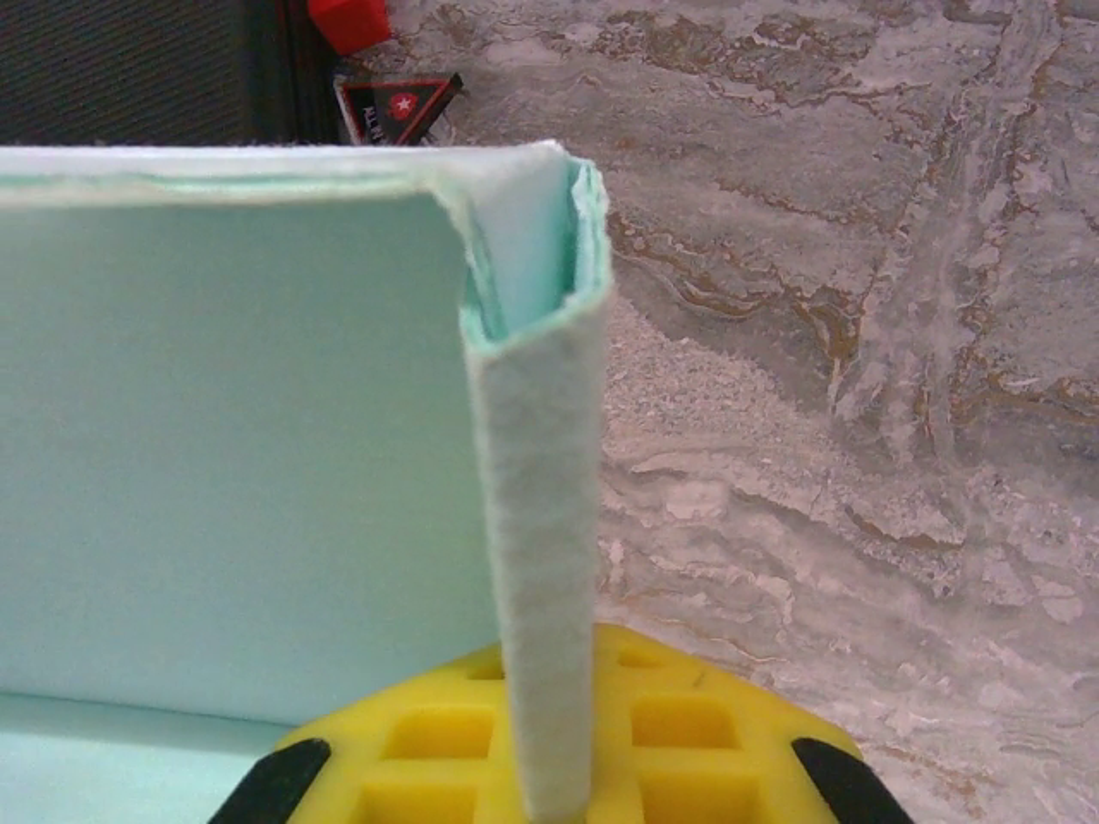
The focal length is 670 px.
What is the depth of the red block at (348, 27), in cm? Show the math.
True size ≈ 3.5 cm
Endpoints: (318, 27), (388, 27)
Size in pixels = 388 - 318 = 70 px
Depth = focal length × true size / size in pixels = 670 × 3.5 / 70 = 33.5 cm
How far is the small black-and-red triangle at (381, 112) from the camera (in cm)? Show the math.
True size ≈ 5.2 cm
Endpoints: (343, 114), (444, 109)
Size in pixels = √((444 - 343)² + (114 - 109)²) = 101 px
Depth = focal length × true size / size in pixels = 670 × 5.2 / 101 = 34.5 cm
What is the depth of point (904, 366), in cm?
25.2
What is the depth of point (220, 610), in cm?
11.0
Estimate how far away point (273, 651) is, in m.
0.113
